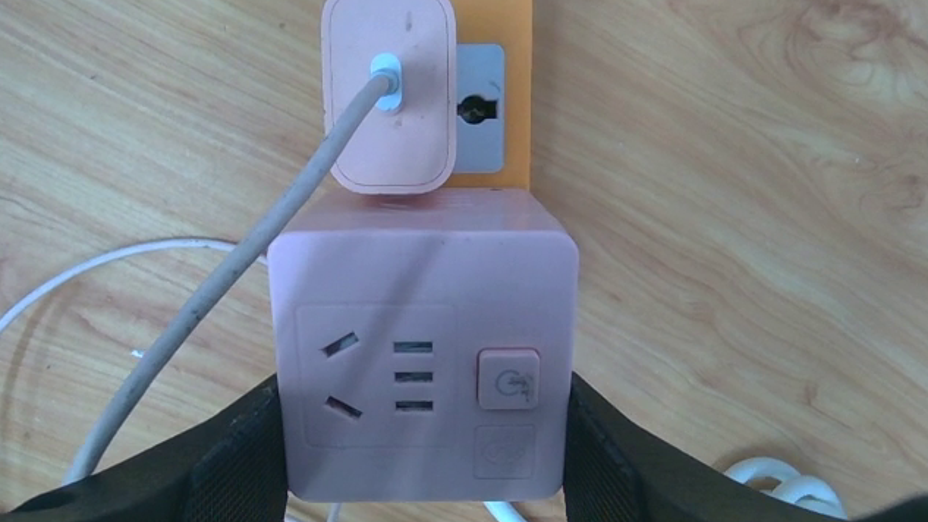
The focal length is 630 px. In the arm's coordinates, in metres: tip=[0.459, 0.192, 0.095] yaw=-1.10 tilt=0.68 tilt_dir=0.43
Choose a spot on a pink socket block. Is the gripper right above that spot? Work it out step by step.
Pink socket block: at (422, 282)
Where the gripper would land: (429, 382)
Offset right in the picture ≈ -0.001 m
Offset up in the picture ≈ 0.029 m
Picture right, in the arm's axes = (cos(yaw), sin(yaw)) = (cos(-1.10), sin(-1.10)) = (0.454, -0.891)
Picture up, in the arm's axes = (-sin(yaw), cos(yaw)) = (0.891, 0.454)
Move = offset right * picture right + offset up * picture up = -0.001 * (0.454, -0.891) + 0.029 * (0.891, 0.454) = (0.025, 0.014) m
Goal = tip + move = (0.459, 0.192) + (0.025, 0.014) = (0.484, 0.206) m
Length of the move = sqrt(0.025^2 + 0.014^2) = 0.029 m
Lined up (within 0.02 m)? 0.029 >= 0.02, so no
